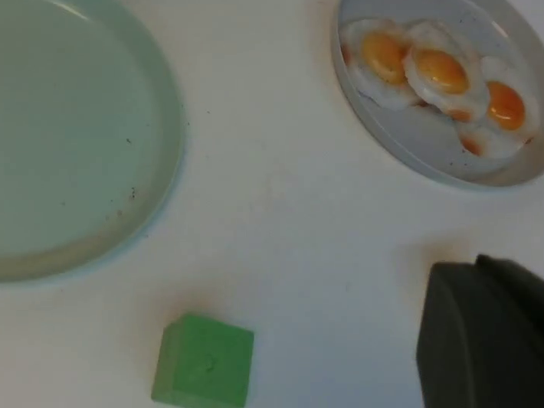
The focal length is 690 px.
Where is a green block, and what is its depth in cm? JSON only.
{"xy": [208, 347], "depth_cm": 29.9}
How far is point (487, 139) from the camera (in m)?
0.470
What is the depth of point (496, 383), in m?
0.086
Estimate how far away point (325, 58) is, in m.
0.456
